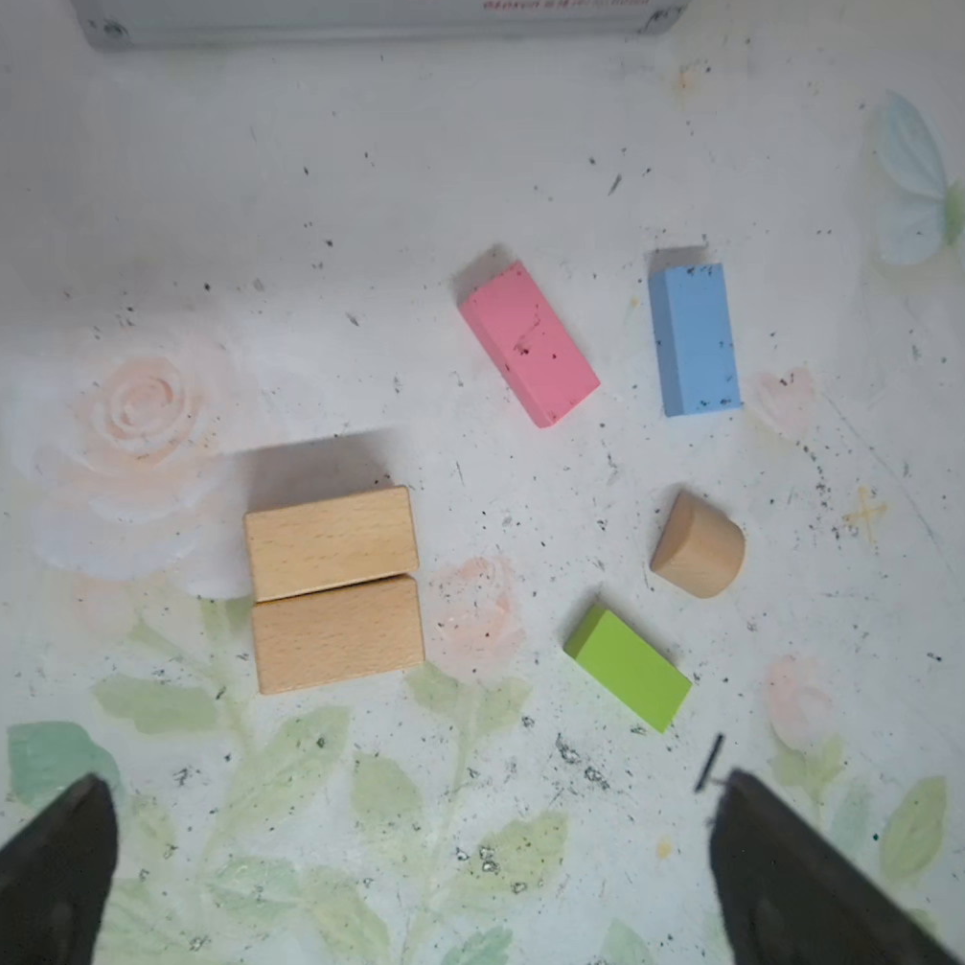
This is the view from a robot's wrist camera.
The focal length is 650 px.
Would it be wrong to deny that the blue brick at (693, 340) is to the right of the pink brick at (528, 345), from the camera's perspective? yes
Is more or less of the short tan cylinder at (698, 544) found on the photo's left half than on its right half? less
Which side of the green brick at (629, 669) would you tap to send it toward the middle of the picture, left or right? right
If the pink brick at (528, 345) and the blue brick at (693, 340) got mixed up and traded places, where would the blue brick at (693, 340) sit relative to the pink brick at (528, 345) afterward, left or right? left
